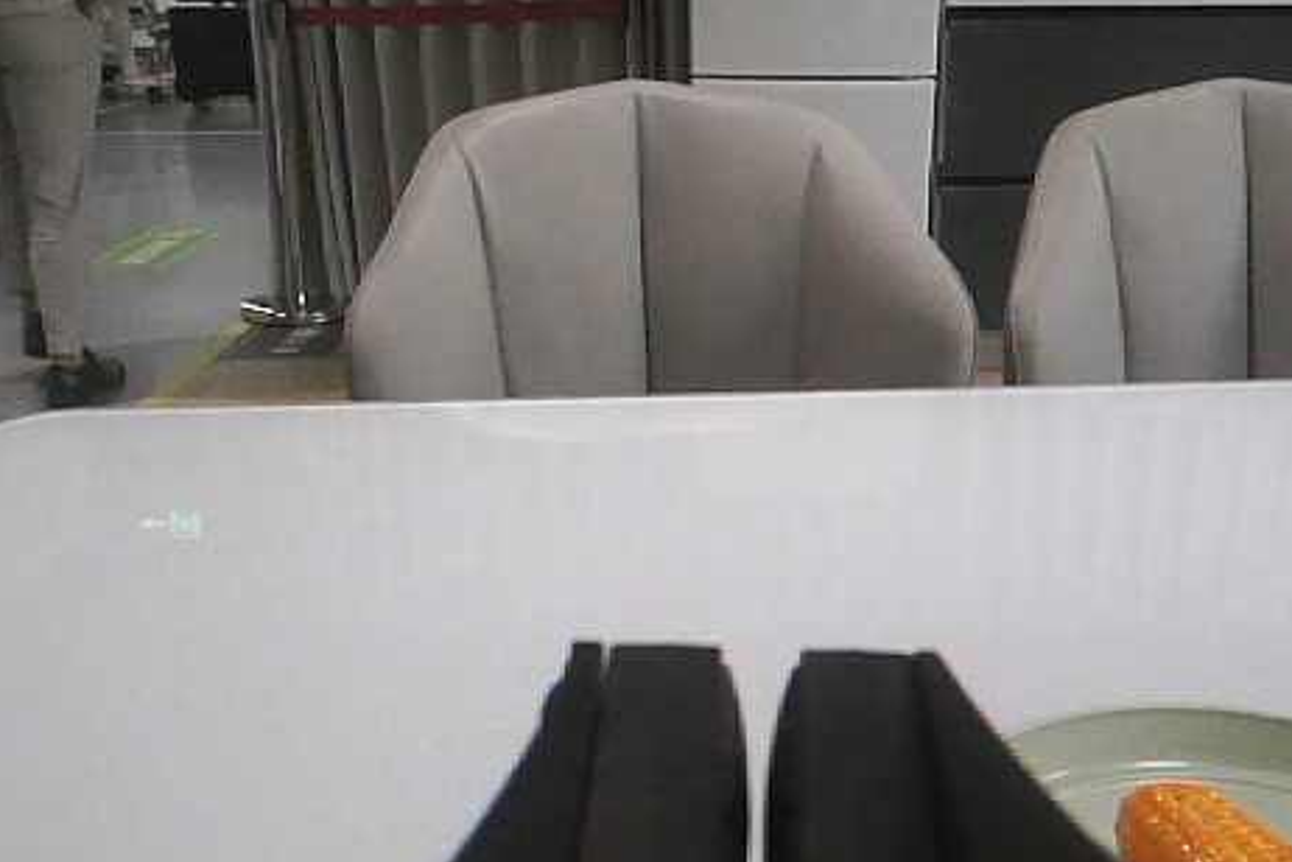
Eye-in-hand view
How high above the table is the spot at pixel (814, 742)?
Around 21.6 centimetres

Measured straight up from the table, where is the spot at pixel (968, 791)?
Around 21.9 centimetres

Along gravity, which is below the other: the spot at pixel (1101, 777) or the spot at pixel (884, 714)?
The spot at pixel (1101, 777)

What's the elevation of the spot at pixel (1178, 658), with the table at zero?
Around 0.0 centimetres

